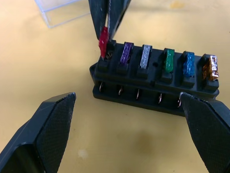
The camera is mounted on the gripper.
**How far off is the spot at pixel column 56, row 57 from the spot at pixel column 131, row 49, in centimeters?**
Close to 8.9 centimeters.

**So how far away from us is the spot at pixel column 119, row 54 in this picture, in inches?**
Looks like 5.0 inches.

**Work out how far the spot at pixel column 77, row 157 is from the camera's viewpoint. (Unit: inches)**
4.5 inches, roughly.

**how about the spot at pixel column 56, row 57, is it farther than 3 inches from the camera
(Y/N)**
Y

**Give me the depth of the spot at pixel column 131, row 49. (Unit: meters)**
Estimated at 0.123 meters.

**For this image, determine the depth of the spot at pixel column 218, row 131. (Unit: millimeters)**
I'd estimate 65 millimeters.

